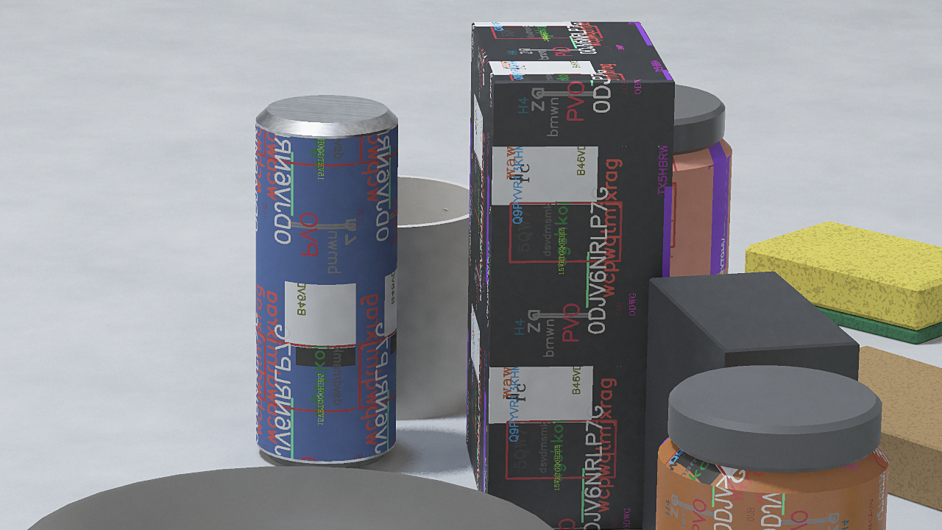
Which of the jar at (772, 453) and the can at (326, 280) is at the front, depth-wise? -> The jar
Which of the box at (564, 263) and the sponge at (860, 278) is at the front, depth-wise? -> The box
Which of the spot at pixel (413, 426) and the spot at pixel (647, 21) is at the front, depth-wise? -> The spot at pixel (413, 426)
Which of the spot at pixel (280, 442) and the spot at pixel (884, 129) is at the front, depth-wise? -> The spot at pixel (280, 442)
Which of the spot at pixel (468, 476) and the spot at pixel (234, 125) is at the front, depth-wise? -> The spot at pixel (468, 476)
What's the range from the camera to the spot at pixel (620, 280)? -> About 1.33 m
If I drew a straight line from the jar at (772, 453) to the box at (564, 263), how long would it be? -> About 0.20 m
